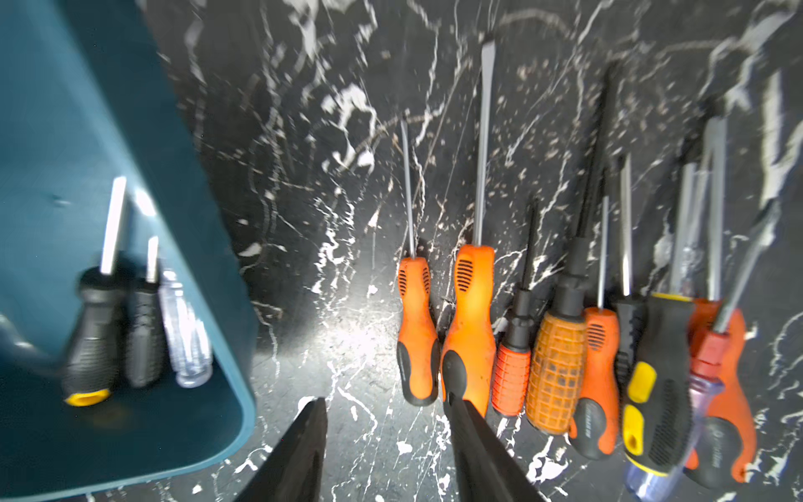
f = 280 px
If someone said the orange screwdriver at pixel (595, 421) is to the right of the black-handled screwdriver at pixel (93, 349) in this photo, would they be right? Yes.
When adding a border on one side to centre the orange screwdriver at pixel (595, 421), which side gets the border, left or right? Right.
